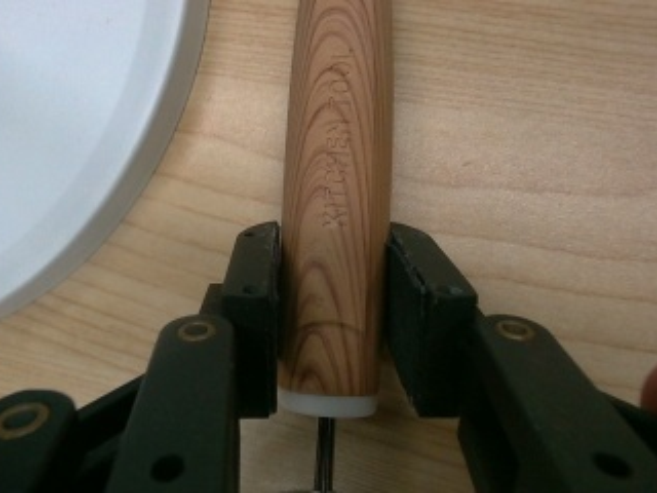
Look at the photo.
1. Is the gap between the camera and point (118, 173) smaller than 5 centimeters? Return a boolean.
false
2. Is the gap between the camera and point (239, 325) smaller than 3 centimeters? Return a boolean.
false
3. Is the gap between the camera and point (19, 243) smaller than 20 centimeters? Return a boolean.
true
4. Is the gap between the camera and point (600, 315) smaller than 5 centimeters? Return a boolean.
false
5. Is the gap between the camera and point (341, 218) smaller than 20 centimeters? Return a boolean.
true
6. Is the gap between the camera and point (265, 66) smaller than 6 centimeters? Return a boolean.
false
